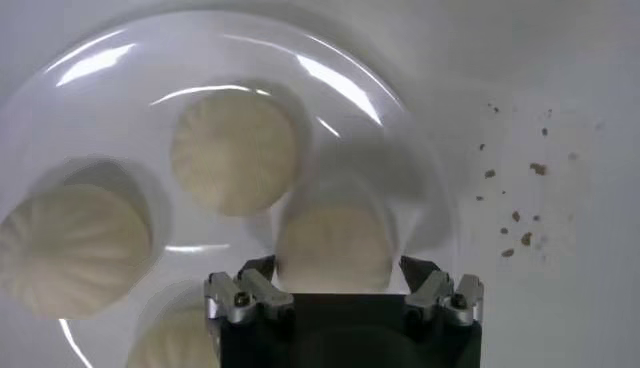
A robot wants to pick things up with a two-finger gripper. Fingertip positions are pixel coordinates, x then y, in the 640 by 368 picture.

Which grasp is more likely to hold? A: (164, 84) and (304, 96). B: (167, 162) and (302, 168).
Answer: B

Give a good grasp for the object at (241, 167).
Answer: [[167, 157], [302, 163]]

